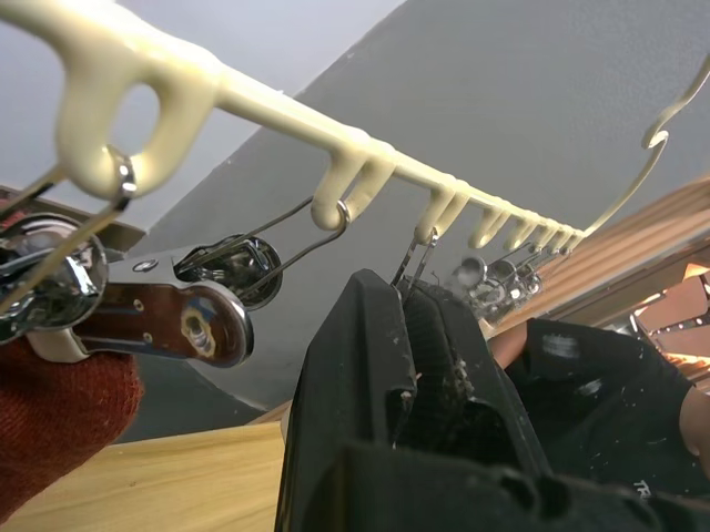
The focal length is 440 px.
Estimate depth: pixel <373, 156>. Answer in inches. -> ~3.3 inches.
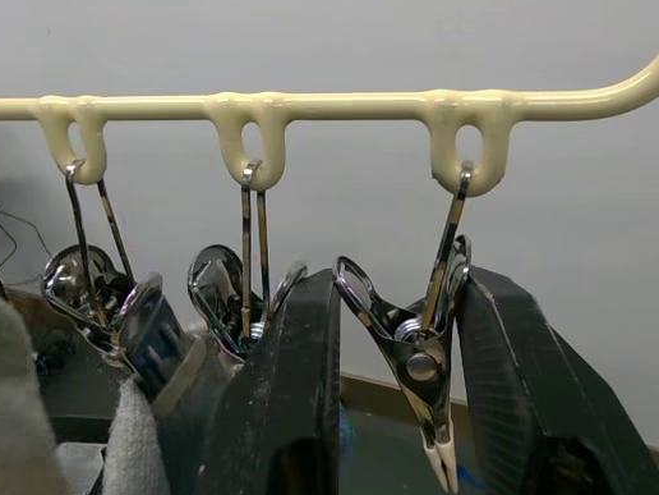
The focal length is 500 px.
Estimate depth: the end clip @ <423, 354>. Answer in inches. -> ~3.9 inches.
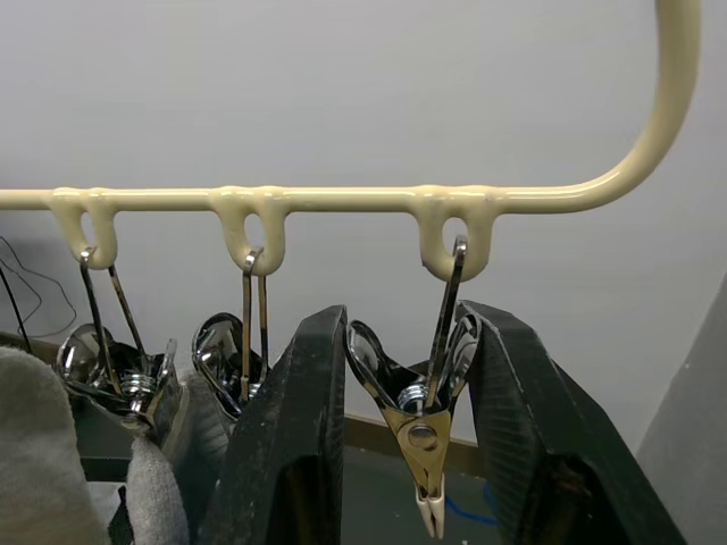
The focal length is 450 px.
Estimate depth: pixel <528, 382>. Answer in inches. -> ~2.7 inches.
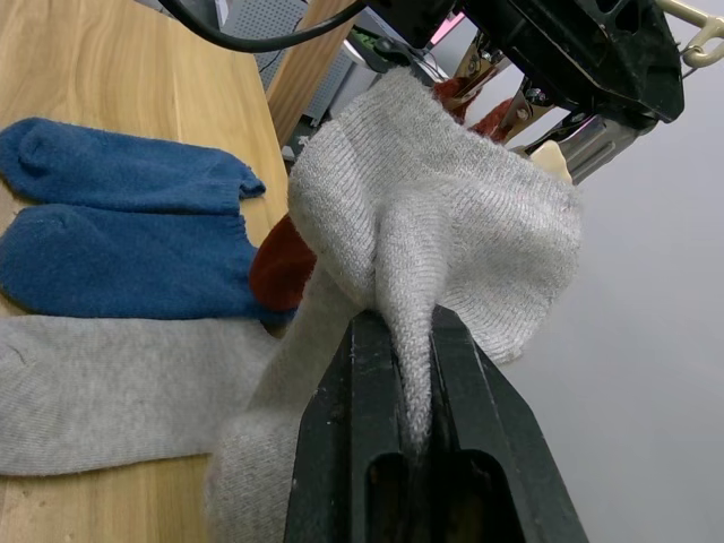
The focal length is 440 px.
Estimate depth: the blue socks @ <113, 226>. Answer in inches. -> ~11.1 inches.
